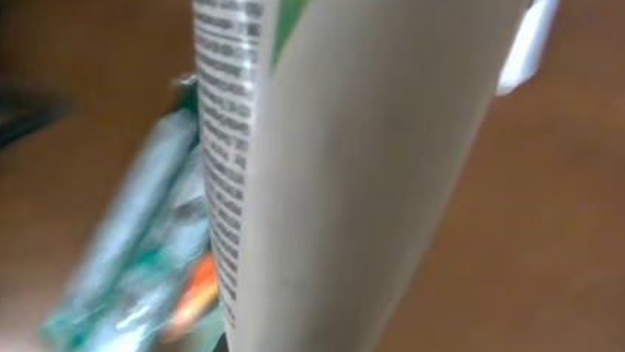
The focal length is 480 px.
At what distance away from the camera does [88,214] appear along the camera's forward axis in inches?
18.98

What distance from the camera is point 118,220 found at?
0.445 metres

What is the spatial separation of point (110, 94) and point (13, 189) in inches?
6.44

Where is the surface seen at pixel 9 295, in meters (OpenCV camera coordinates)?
(-0.331, 0.131, 0.493)

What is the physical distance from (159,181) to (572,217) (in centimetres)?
33.9

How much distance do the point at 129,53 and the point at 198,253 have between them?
0.835 feet

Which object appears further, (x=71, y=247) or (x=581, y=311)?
(x=71, y=247)

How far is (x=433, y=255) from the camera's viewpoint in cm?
36.8

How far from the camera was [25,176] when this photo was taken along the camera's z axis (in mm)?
524

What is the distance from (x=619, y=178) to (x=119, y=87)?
0.465 metres

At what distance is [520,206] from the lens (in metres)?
0.357

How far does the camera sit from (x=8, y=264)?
503 mm

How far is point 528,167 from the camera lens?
36.1 cm

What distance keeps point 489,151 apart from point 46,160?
461mm

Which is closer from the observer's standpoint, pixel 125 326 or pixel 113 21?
pixel 125 326

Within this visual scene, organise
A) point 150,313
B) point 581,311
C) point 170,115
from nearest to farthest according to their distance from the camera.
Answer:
point 581,311 < point 150,313 < point 170,115

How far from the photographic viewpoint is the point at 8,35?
591mm

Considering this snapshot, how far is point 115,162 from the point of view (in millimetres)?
487

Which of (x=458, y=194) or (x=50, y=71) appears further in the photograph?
(x=50, y=71)

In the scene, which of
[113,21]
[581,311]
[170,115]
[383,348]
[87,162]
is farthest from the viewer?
[113,21]

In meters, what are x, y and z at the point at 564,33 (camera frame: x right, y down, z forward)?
(0.190, -0.108, 0.375)

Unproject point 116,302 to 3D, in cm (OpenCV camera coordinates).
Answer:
(-17.4, 11.3, 40.9)

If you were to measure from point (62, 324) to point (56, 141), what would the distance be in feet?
0.672
